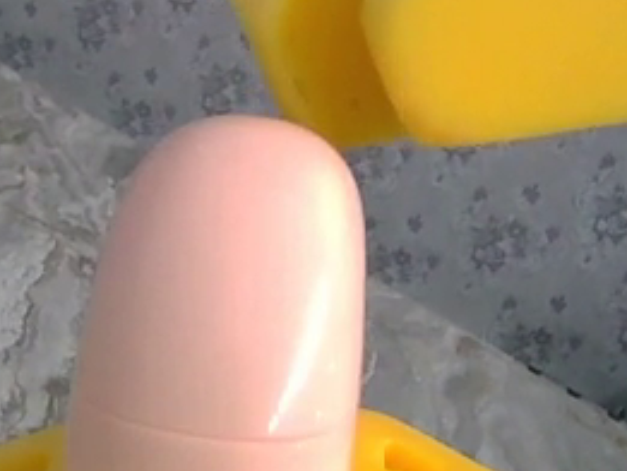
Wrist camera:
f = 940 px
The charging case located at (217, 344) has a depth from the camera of 2.4 in.
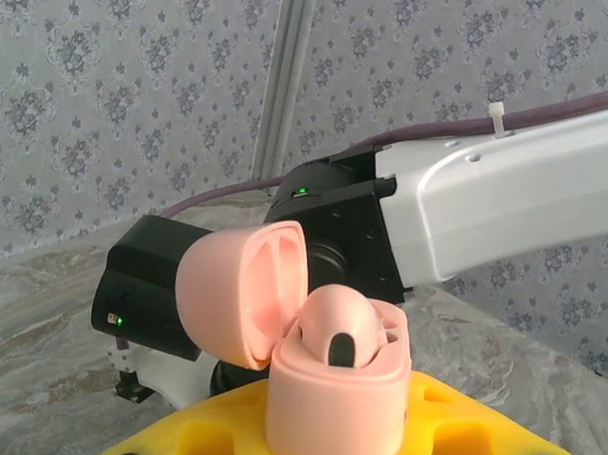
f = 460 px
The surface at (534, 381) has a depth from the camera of 21.9 in.
